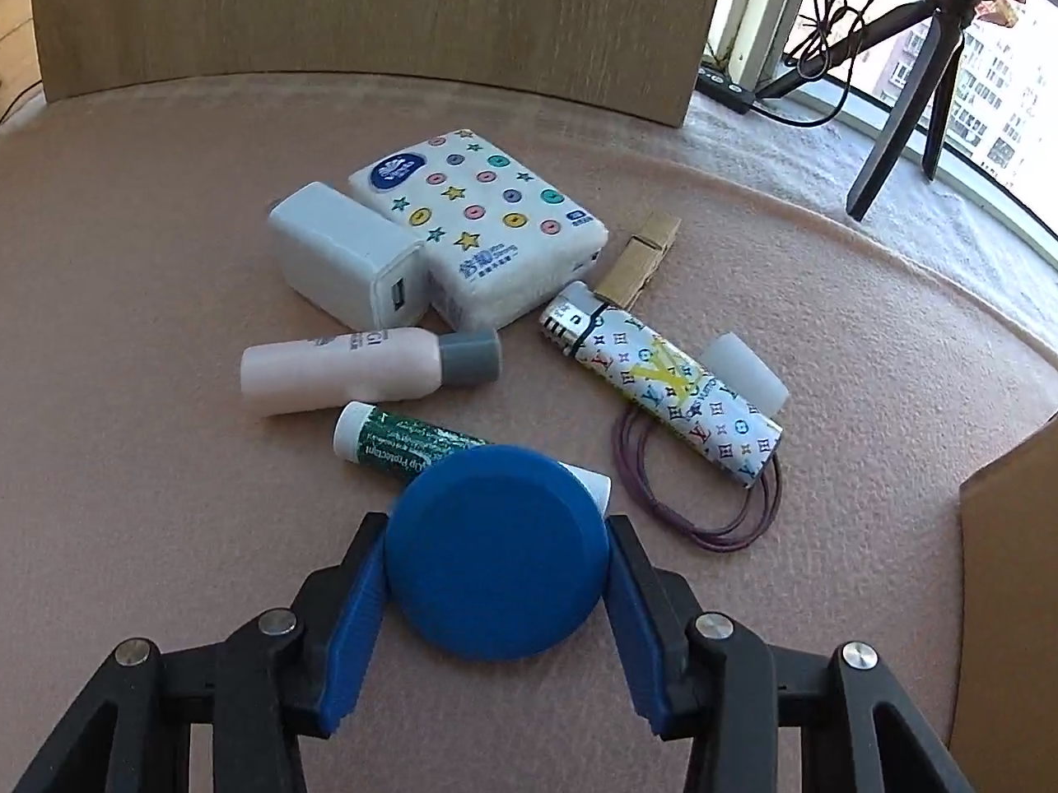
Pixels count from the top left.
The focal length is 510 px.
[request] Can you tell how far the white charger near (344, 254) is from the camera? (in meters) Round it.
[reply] 0.14 meters
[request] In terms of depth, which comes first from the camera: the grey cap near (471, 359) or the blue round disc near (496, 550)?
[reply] the blue round disc
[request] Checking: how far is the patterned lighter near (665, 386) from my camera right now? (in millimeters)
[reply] 141 millimeters
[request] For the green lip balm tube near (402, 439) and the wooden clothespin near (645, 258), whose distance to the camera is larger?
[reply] the wooden clothespin
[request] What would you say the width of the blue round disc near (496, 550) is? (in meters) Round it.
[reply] 0.05 meters
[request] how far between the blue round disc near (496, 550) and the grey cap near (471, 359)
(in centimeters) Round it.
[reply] 6 centimeters
